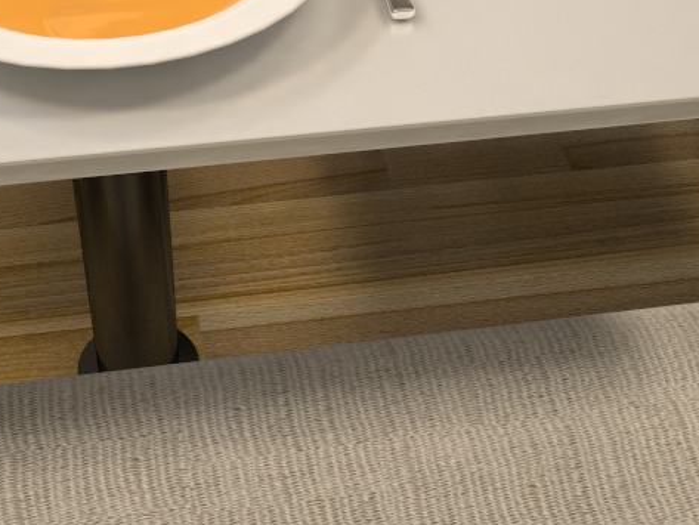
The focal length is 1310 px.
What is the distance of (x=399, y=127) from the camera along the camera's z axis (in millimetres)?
781

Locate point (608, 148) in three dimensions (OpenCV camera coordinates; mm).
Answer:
(382, -168, 1956)

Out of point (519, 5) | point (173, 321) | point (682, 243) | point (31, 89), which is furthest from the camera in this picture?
point (682, 243)

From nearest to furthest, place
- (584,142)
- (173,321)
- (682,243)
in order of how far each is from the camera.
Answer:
1. (173,321)
2. (682,243)
3. (584,142)

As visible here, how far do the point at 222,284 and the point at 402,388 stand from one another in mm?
797

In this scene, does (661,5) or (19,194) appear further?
(19,194)

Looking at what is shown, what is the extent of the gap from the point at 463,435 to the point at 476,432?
1 cm

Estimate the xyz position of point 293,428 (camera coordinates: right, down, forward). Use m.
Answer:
(-0.04, 0.12, 0.93)

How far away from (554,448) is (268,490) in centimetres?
21

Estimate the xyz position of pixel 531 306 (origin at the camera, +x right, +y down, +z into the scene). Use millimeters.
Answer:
(238, 59, 1724)

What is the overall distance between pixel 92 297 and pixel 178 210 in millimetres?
360

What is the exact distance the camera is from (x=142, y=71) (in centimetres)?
80

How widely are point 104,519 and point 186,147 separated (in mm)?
280

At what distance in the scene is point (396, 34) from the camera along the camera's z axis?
84 cm

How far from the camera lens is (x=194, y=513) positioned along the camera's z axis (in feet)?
2.91

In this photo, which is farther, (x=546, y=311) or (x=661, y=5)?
(x=546, y=311)

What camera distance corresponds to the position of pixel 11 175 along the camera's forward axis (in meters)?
0.76

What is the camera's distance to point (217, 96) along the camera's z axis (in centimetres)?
79

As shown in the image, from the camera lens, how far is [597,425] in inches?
37.6

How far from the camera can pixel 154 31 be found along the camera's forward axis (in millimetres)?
798

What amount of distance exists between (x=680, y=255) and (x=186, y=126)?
118 cm

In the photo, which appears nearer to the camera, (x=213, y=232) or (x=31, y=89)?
(x=31, y=89)

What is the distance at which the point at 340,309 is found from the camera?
170cm
